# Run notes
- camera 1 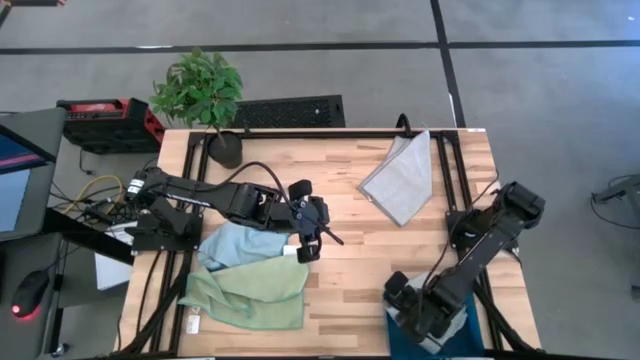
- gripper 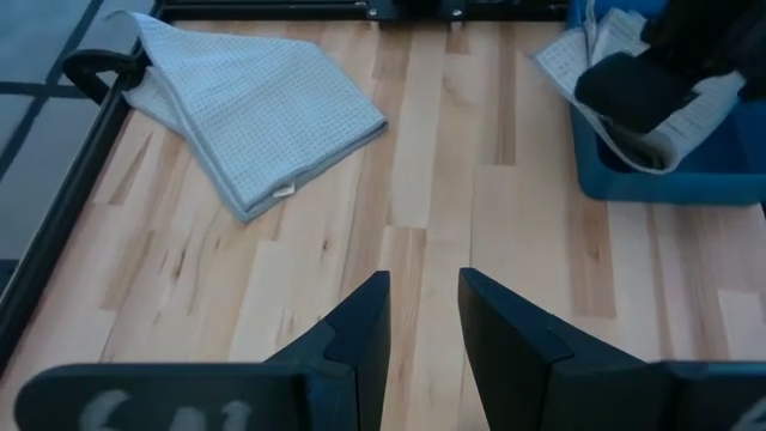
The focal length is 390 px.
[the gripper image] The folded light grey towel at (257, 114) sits 428 mm from the gripper's fingertips.
